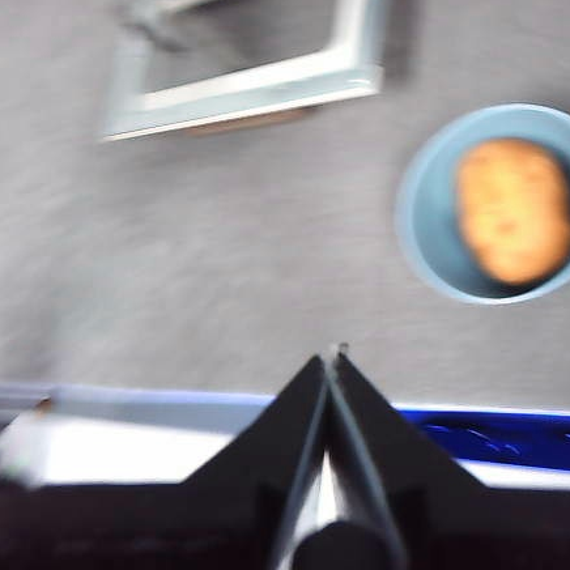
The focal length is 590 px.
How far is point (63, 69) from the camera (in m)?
0.713
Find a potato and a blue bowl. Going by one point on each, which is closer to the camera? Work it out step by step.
Potato: pixel (513, 190), depth ≈ 33.4 cm
Blue bowl: pixel (437, 252), depth ≈ 37.7 cm
Comparison: 33.4 < 37.7
Closer: potato
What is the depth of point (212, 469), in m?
0.082
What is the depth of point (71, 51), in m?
0.711
